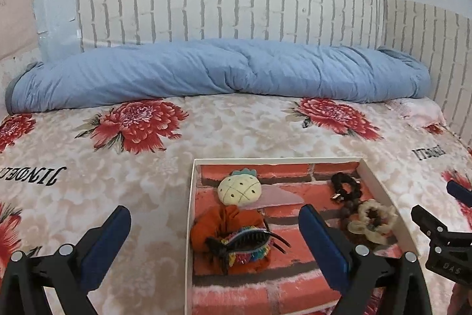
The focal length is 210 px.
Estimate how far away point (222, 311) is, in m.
0.168
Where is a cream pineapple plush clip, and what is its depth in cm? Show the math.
Position in the image: (239, 190)
Edge pixels: (217, 193), (260, 183)
Size in pixels = √((260 − 217)² + (193 − 183)²) = 44 px
Physical size ≈ 6.0 cm
Distance = focal length × physical size ÷ size in pixels = 210 × 6.0 ÷ 44 = 28.6 cm
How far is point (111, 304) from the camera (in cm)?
16.0
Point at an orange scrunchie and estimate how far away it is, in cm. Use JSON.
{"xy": [223, 221], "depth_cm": 23.1}
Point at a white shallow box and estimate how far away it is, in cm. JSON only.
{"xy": [279, 160], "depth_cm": 33.2}
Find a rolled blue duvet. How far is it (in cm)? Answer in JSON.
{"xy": [213, 71], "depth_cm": 58.6}
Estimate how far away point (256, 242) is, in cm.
20.0
